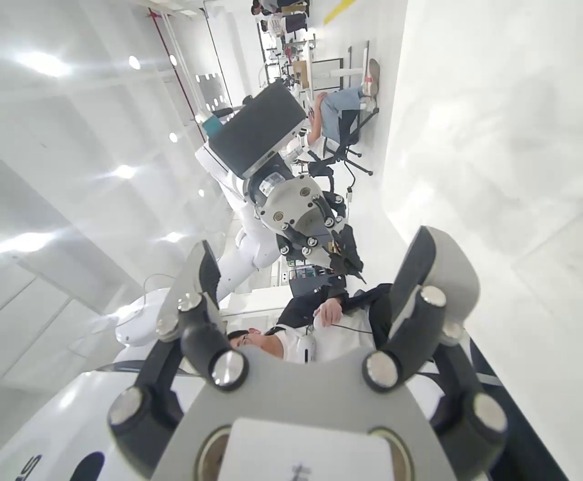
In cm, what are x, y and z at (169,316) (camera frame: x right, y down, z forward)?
(-5.4, 3.6, 7.9)

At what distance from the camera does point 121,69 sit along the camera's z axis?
4.259 meters

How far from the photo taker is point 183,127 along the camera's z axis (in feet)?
18.527

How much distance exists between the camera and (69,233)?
11.525 ft

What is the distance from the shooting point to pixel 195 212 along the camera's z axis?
5.859 meters

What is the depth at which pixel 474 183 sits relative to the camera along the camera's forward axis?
0.759 ft

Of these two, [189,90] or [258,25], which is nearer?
[258,25]

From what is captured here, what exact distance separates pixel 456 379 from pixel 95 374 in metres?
0.492

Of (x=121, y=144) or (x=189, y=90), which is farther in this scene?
(x=189, y=90)

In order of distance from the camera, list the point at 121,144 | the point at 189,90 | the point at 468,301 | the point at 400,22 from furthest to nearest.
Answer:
the point at 189,90
the point at 121,144
the point at 400,22
the point at 468,301

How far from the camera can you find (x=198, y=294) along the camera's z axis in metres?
0.082

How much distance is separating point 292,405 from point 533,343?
0.257 metres

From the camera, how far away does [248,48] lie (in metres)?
5.315

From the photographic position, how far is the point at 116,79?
4159mm

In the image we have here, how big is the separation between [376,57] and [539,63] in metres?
2.384

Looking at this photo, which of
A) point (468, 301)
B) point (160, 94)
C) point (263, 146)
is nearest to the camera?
point (468, 301)

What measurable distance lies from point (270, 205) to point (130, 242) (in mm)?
5510

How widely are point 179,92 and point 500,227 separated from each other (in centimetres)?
755.1

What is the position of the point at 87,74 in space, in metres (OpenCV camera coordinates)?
(-4.076, -2.779, 3.708)

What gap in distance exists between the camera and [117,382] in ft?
0.983

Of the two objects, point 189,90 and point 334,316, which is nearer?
point 334,316

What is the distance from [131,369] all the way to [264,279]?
592.0 cm

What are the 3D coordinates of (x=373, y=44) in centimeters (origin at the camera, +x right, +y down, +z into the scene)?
(64.0, -178.3, 200.7)
